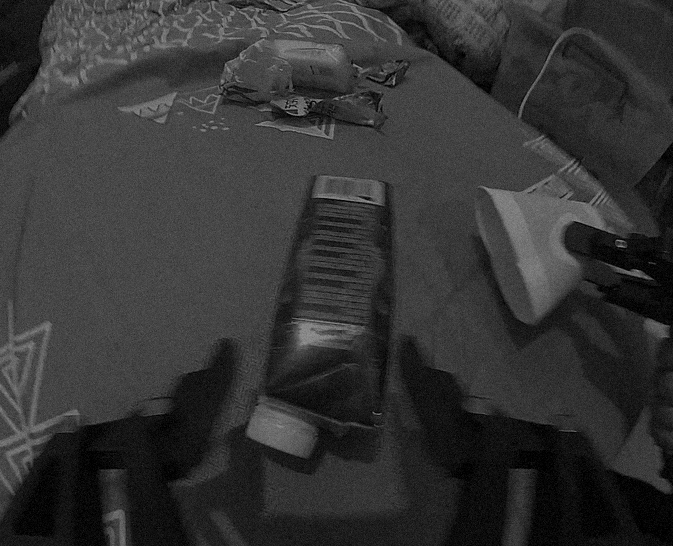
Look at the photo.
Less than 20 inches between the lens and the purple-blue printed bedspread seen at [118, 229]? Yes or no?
Yes
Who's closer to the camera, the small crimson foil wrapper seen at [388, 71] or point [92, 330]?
Point [92, 330], by the look of it.
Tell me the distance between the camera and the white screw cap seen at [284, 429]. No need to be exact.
Roughly 5 inches.
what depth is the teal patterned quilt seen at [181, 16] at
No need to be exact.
25 inches, roughly.
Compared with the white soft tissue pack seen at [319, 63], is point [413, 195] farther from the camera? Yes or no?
No
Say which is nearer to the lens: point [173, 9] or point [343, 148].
It looks like point [343, 148] is nearer.
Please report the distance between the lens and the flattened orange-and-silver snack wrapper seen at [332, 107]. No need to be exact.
12 inches, roughly.
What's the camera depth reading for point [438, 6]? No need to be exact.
It's 19 inches away.
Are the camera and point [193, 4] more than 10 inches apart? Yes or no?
Yes
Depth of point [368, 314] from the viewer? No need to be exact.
Approximately 5 inches.
